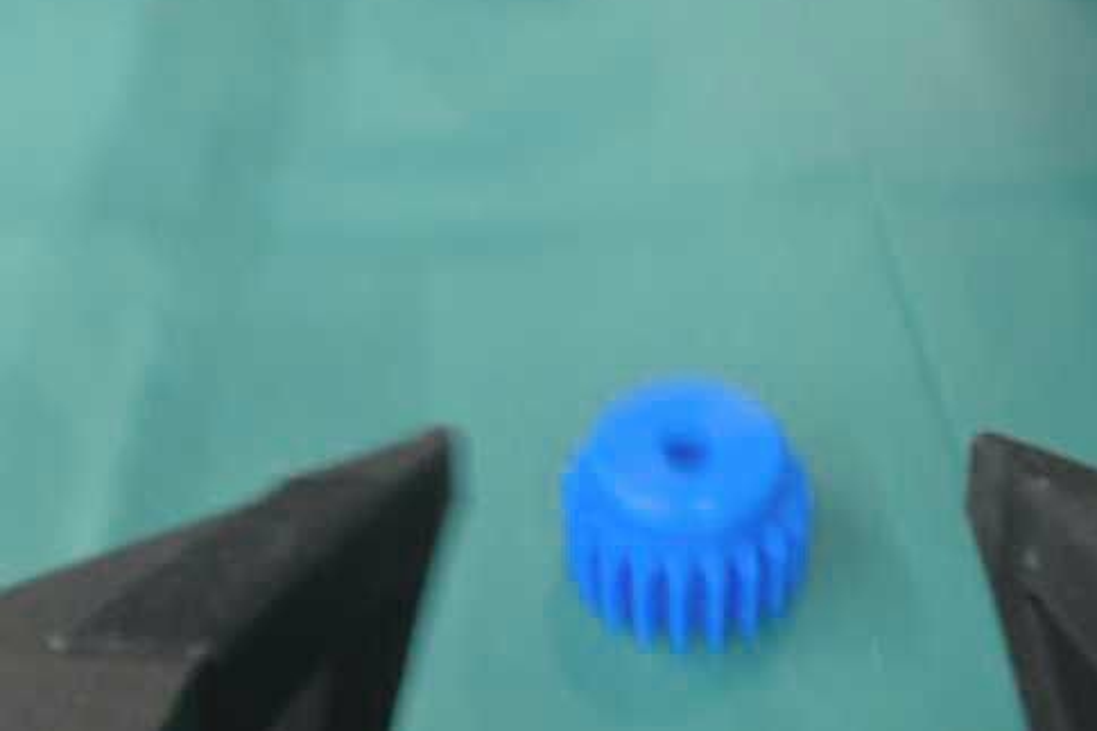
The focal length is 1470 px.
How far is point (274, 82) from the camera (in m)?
0.572
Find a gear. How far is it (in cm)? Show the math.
Pixel: (681, 510)
Edges: (686, 381), (686, 650)
Apparent size = 650 - 381 = 269 px
Real size ≈ 7.0 cm
Distance = focal length × real size / apparent size = 1470 × 7.0 / 269 = 38.3 cm
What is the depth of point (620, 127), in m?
0.553
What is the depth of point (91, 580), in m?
0.105
